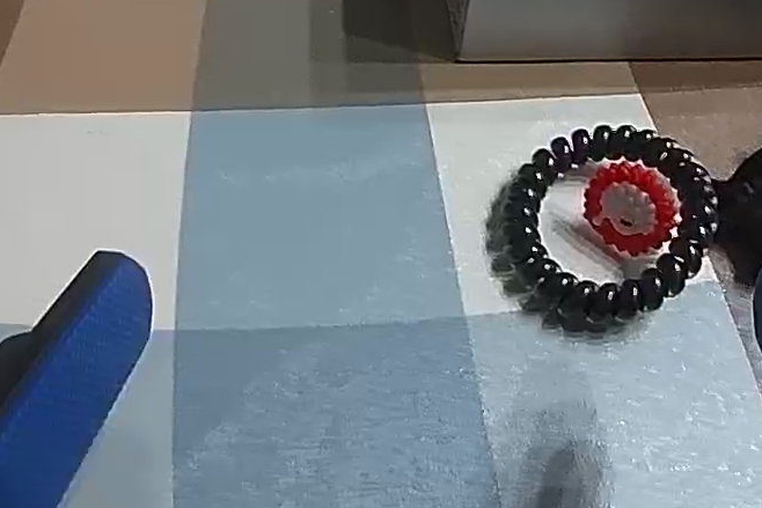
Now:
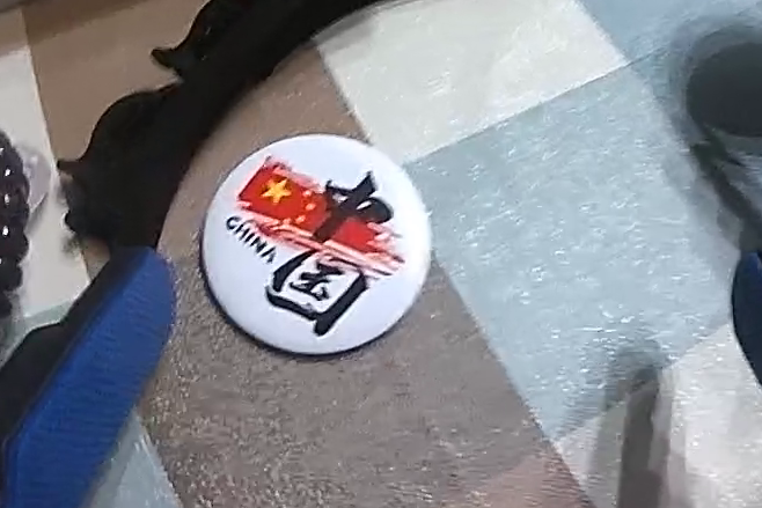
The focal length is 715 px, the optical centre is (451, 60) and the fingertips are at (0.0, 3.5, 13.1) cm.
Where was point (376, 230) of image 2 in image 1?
out of view
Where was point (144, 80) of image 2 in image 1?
out of view
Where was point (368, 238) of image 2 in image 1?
out of view
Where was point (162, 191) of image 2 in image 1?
out of view
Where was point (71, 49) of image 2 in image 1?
[674, 104]
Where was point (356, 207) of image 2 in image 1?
out of view
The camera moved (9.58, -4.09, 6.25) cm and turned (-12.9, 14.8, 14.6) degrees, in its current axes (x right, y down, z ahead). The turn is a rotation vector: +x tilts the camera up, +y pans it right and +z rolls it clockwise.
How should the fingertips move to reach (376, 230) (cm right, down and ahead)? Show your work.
Match in image 1: out of view, so can't triangulate
Depth ≈ 12.7 cm
Right of the camera = (x - centre x) × depth / focal length = (376 - 451) × 12.7 / 715 = -1.3 cm
Down from the camera = (y - centre y) × depth / focal length = (230 - 60) × 12.7 / 715 = 3.0 cm
Offset = (right, down, depth) - fingertips = (-1.3, 3.0, 12.7) - (0.0, 3.5, 13.1) = (-1.3, -0.5, -0.4) cm
Would closing now pinch that exact spot? yes
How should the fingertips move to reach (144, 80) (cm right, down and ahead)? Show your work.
Match in image 1: out of view, so can't triangulate
Depth ≈ 14.6 cm
Right of the camera ≈ -6.7 cm
Down from the camera ≈ 0.4 cm
Offset = (right, down, depth) - fingertips = (-6.7, 0.4, 14.6) - (0.0, 3.5, 13.1) = (-6.7, -3.1, 1.5) cm
Would closing now pinch that exact spot? no
